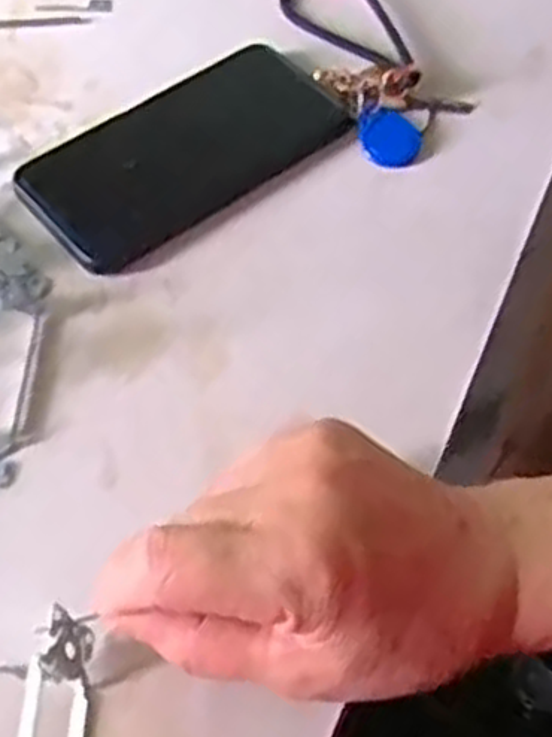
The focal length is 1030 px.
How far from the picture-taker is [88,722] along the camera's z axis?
1.210ft

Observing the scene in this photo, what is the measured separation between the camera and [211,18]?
0.579 metres

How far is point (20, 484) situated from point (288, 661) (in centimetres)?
14.0

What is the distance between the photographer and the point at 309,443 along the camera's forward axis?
0.347 metres

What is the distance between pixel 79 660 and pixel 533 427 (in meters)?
0.599

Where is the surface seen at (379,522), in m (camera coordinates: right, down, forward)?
(0.033, 0.049, 0.335)

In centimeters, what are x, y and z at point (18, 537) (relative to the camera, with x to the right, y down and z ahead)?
(-10.1, 6.6, 40.8)

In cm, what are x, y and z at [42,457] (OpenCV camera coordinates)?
(-9.6, 3.6, 42.5)

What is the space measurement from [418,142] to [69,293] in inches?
7.79

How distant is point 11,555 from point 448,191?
0.274m

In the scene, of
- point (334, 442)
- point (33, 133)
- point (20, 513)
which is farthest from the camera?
point (33, 133)

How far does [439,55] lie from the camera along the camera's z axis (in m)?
0.558

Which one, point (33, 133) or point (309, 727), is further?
point (33, 133)

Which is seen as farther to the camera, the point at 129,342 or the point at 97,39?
the point at 97,39

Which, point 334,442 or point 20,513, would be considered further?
point 20,513

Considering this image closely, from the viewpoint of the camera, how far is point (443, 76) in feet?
1.832

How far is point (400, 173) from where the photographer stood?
523mm

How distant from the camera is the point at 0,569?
0.401m

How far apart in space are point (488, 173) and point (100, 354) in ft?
0.714

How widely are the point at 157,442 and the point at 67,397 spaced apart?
0.043m

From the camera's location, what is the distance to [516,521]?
361mm

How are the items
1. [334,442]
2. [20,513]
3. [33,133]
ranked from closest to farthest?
[334,442]
[20,513]
[33,133]

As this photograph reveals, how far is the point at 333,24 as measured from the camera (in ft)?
1.897
